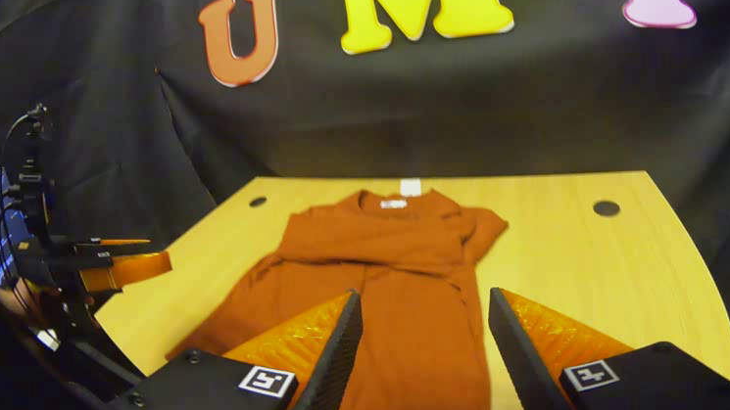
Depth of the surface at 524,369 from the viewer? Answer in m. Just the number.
0.086
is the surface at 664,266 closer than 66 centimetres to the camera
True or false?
true
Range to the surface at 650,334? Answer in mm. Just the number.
239
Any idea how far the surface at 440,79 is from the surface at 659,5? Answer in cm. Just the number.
54.2
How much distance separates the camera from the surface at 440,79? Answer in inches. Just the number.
22.9
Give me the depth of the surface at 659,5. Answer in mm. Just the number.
282
